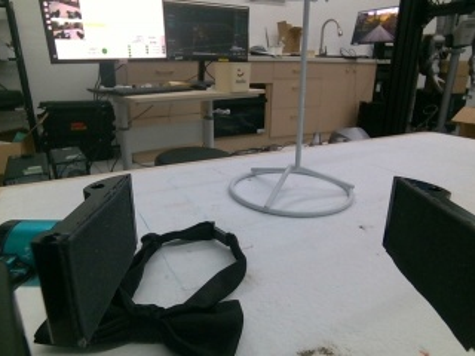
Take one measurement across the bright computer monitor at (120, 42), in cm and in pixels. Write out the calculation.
Actual span ≈ 56.5 cm
Opposite edges: (48, 42), (164, 42)
Span in pixels = 164 - 48 = 116 px
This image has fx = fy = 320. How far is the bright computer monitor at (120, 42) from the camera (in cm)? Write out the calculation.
Depth = focal length × actual span / span in pixels = 320 × 56.5 / 116 = 155.9 cm
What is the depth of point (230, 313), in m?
0.164
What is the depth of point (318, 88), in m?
3.149
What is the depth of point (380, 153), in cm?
51.0
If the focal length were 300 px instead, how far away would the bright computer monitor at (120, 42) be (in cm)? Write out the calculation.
Depth = focal length × actual span / span in pixels = 300 × 56.5 / 116 = 146.1 cm
